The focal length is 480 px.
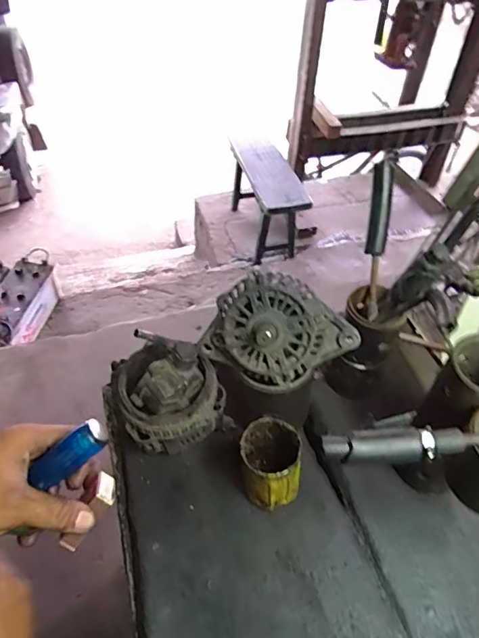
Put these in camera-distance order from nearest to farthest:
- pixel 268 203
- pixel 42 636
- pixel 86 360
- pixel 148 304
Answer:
pixel 42 636 → pixel 86 360 → pixel 268 203 → pixel 148 304

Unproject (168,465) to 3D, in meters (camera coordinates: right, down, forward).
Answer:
(-0.101, 0.211, 0.684)

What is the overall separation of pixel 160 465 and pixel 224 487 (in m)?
0.10

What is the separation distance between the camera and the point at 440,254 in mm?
499

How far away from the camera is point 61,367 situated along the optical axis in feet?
6.56

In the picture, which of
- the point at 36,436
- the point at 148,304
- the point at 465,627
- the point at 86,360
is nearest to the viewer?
the point at 36,436

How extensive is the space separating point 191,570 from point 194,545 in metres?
0.03

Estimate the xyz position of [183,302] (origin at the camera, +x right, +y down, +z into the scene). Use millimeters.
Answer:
(-304, -90, 2603)

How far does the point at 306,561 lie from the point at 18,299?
198.5 centimetres

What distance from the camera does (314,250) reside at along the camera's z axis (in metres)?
2.89

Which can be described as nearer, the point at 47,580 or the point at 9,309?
the point at 47,580

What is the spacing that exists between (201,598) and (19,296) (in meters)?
1.96

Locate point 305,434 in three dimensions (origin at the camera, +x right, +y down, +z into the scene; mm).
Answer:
(98, 173, 713)

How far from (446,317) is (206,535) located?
404 mm

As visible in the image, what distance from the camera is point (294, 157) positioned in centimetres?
276.3

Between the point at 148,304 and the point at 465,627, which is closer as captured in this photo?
the point at 465,627

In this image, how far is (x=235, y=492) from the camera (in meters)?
0.66

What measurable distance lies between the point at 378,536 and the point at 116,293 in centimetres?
224.6

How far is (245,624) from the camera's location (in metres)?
0.55

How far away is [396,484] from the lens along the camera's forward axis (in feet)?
2.23

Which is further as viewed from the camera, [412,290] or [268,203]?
[268,203]

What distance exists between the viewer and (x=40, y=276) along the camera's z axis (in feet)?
7.38

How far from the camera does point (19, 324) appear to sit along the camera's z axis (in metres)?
2.18
